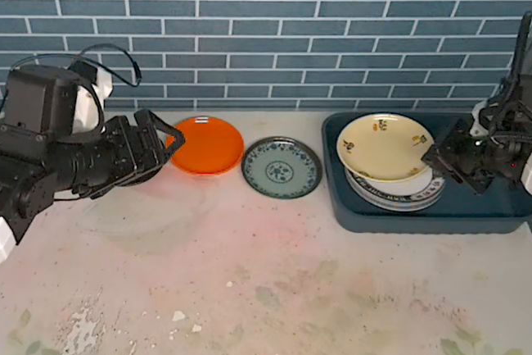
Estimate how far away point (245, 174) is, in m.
1.133
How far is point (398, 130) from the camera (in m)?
1.010
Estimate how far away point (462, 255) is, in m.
1.032
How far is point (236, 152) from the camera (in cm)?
116.0
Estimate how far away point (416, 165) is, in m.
0.959
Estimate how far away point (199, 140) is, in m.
1.202
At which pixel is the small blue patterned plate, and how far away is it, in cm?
(276, 167), 115.3 cm
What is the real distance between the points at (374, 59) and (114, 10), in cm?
51.6
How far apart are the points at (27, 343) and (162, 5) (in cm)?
61.9
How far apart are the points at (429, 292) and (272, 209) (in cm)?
29.3
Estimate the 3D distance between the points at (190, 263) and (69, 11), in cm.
50.4
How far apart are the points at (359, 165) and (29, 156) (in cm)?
58.8
